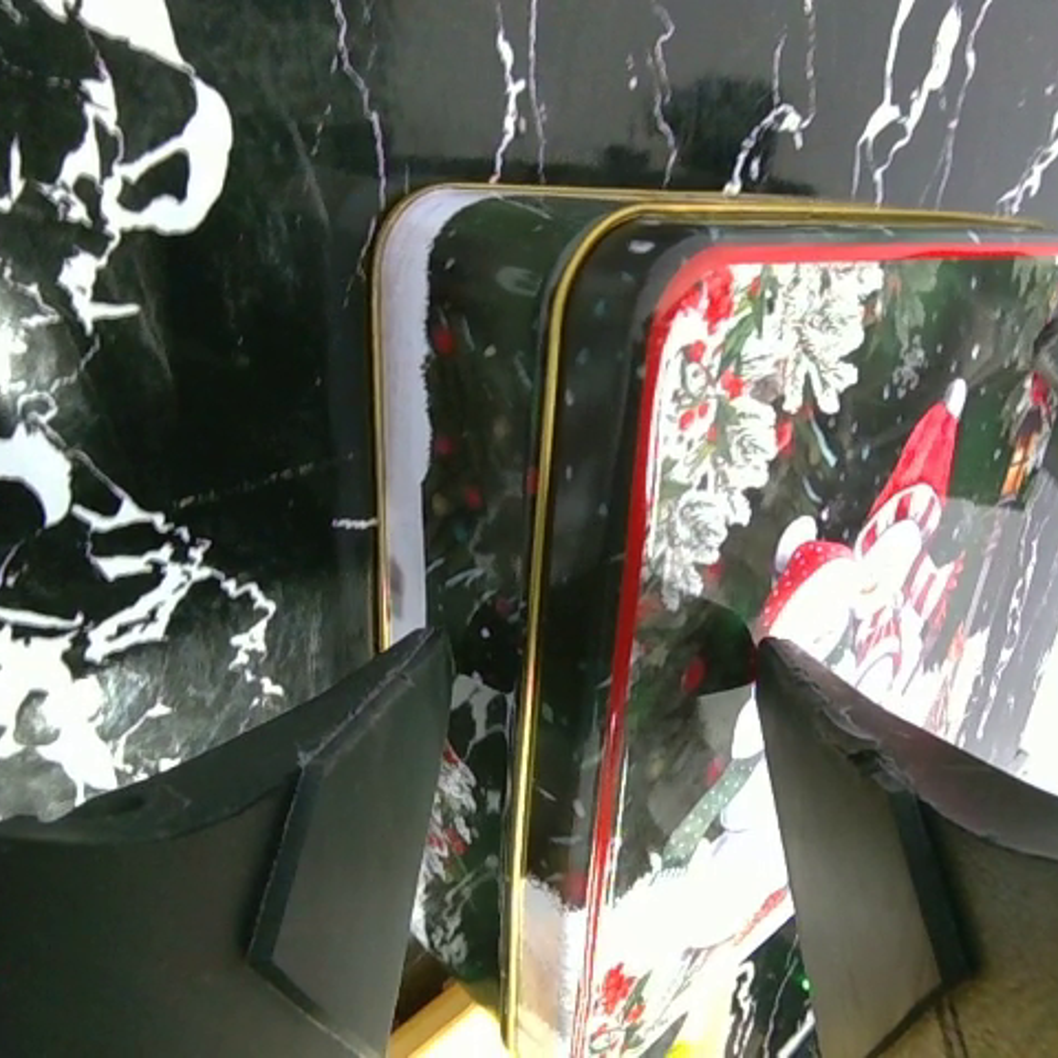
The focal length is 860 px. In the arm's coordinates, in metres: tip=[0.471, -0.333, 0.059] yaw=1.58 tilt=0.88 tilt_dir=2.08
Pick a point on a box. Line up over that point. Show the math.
Box: pixel (691, 424)
Where the gripper would land: (602, 648)
Offset right in the picture ≈ -0.002 m
Offset up in the picture ≈ 0.046 m
Picture right, in the arm's axes = (cos(yaw), sin(yaw)) = (cos(1.58), sin(1.58)) = (-0.009, 1.000)
Picture up, in the arm's axes = (-sin(yaw), cos(yaw)) = (-1.000, -0.009)
Move = offset right × picture right + offset up × picture up = -0.002 × (-0.009, 1.000) + 0.046 × (-1.000, -0.009) = (-0.046, -0.002) m
Goal = tip + move = (0.471, -0.333) + (-0.046, -0.002) = (0.425, -0.335) m
Distance to move = √((-0.046)² + (-0.002)²) = 0.046 m
Lined up already (within 0.02 m)? 0.046 ≥ 0.02, so no
